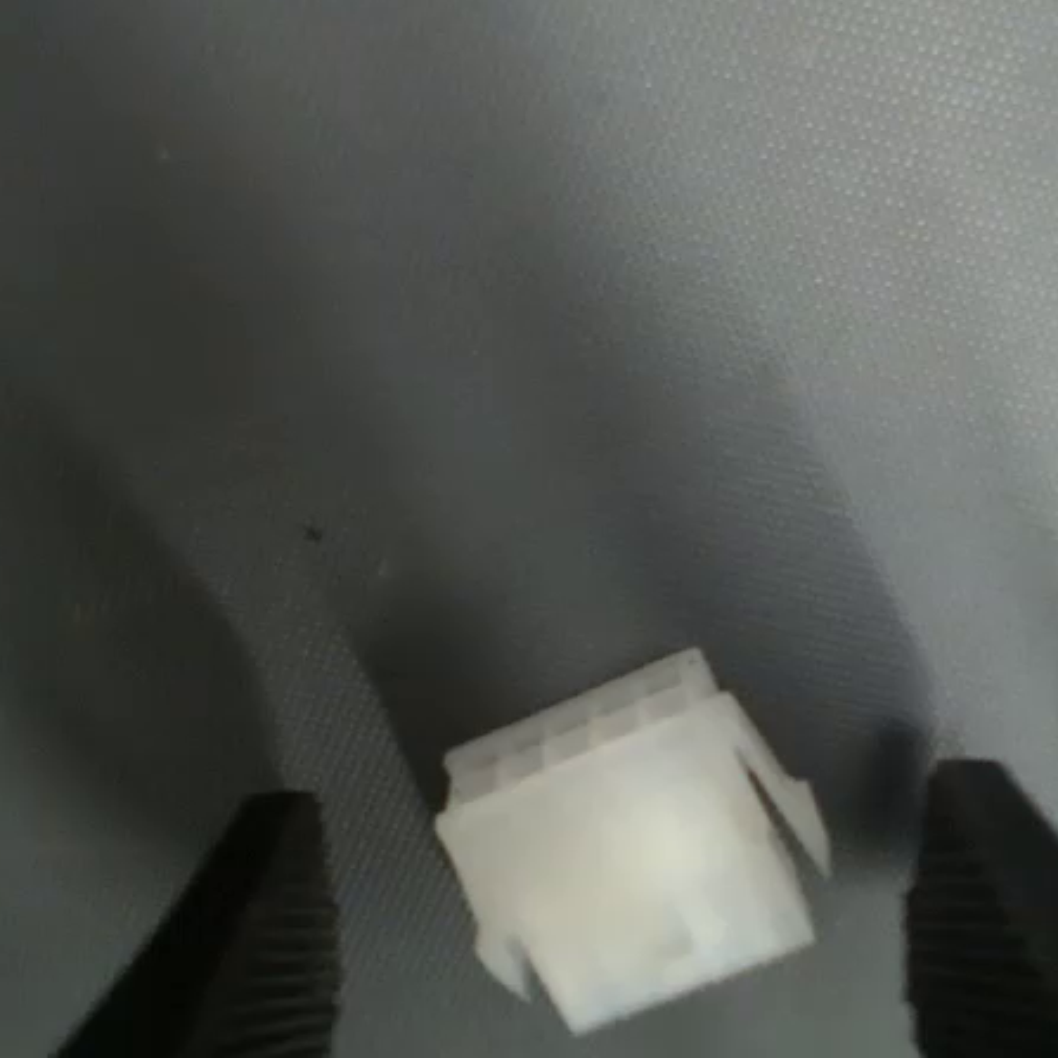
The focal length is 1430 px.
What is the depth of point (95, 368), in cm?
11.1
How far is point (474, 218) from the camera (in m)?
0.11
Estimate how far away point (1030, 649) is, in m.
0.12
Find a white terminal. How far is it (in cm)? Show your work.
Position in the image: (626, 857)
Opposite edges: (472, 912), (794, 778)
Apparent size = sqrt((794 - 472)^2 + (912 - 778)^2) = 349 px
Actual size: about 2.8 cm
Distance = focal length * actual size / apparent size = 1430 * 2.8 / 349 = 11.5 cm
